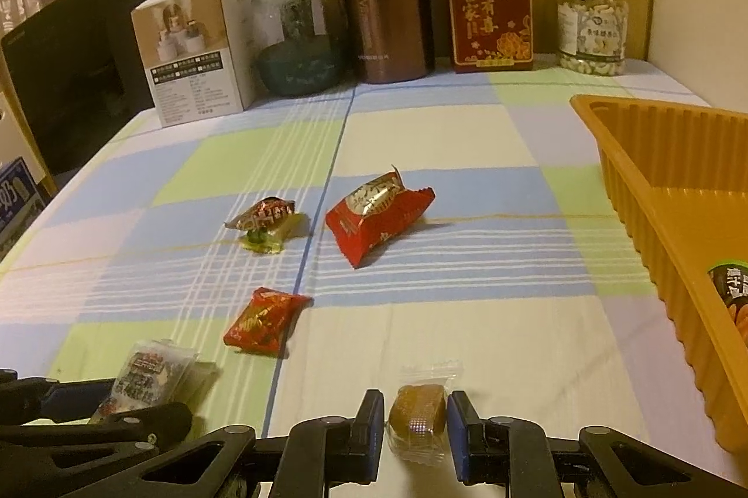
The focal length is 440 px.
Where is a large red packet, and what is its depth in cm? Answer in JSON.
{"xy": [381, 207], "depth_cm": 26.3}
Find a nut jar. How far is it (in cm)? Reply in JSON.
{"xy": [593, 3], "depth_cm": 43.8}
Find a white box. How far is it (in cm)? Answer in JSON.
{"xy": [193, 30], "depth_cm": 41.7}
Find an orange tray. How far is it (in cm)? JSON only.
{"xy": [703, 188], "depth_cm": 29.1}
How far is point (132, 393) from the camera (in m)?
0.181
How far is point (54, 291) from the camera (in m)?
0.280
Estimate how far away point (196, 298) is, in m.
0.260
